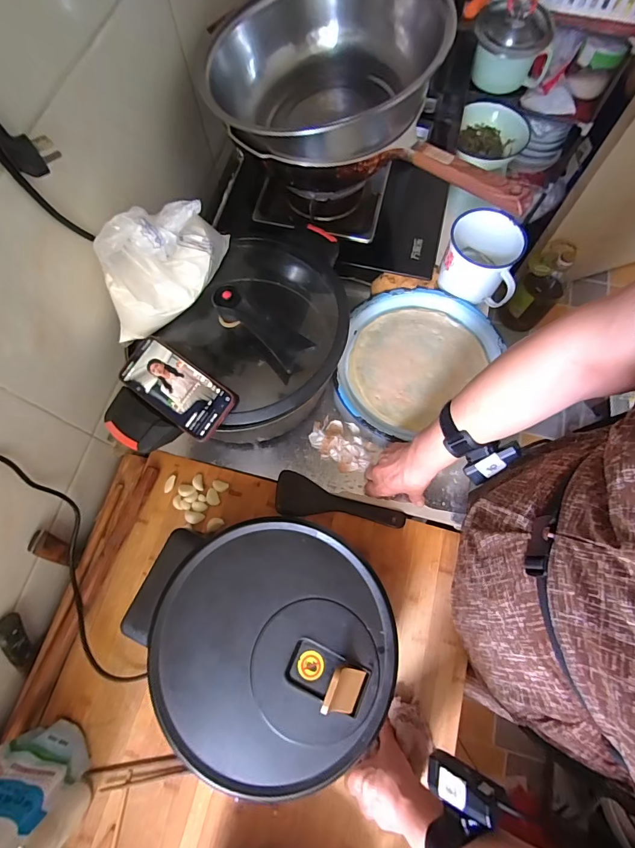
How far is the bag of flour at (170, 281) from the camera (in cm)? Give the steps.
Edge pixels: (103, 276), (229, 241)
True size across the line of sight ≈ 17.3 cm
Apparent size = √((229 - 103)² + (276 - 241)²) = 131 px
Focal length ≈ 390 px
Distance = focal length × true size / apparent size = 390 × 17.3 / 131 = 51.5 cm
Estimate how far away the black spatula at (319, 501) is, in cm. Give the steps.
Edge pixels: (277, 479), (403, 527)
True size across the line of sight ≈ 21.8 cm
Apparent size = √((403 - 277)² + (527 - 479)²) = 135 px
Distance = focal length × true size / apparent size = 390 × 21.8 / 135 = 63.0 cm
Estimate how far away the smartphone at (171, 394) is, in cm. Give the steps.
Edge pixels: (129, 356), (222, 422)
True size across the line of sight ≈ 15.6 cm
Apparent size = √((222 - 129)² + (422 - 356)²) = 114 px
Distance = focal length × true size / apparent size = 390 × 15.6 / 114 = 53.4 cm
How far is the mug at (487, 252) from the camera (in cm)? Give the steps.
Edge pixels: (495, 209), (471, 304)
True size across the line of sight ≈ 17.9 cm
Apparent size = √((495 - 471)² + (304 - 209)²) = 98 px
Distance = focal length × true size / apparent size = 390 × 17.9 / 98 = 71.2 cm
